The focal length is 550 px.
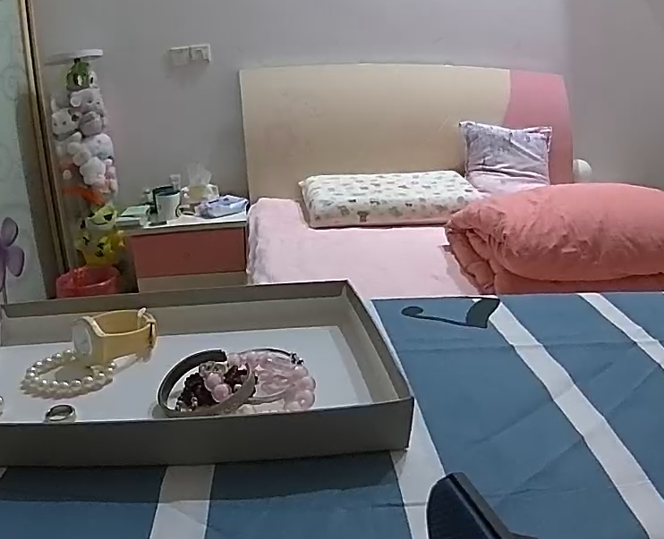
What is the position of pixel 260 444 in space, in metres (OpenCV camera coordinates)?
(-0.038, 0.097, 0.294)

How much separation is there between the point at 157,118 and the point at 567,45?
1.928 meters

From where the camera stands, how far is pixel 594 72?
236.3cm

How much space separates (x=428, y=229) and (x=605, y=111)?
134.1 cm

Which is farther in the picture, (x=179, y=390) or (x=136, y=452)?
(x=179, y=390)

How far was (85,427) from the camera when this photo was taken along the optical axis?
27.3cm

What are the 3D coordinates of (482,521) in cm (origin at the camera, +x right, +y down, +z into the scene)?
(2.9, 4.3, 8.9)

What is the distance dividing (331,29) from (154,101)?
2.671 ft

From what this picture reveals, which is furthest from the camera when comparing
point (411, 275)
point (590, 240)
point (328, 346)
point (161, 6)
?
point (161, 6)

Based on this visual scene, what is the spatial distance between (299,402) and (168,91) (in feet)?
6.969

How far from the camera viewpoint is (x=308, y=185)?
6.972ft

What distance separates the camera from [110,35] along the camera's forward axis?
2077 mm

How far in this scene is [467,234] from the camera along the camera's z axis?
1609mm

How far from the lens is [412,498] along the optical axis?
0.274m

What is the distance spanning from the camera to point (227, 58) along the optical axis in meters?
2.179

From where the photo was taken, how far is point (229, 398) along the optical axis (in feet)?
1.084

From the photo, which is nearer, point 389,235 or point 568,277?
point 568,277

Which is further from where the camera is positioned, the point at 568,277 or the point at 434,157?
the point at 434,157

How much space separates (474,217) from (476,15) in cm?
129.2

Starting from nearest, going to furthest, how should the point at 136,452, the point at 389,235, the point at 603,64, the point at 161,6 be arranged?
1. the point at 136,452
2. the point at 389,235
3. the point at 161,6
4. the point at 603,64

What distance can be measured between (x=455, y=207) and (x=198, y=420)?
1756 millimetres

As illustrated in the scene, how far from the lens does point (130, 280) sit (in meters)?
2.128

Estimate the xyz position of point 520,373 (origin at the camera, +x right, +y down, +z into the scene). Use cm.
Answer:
(14.7, 7.4, 40.1)
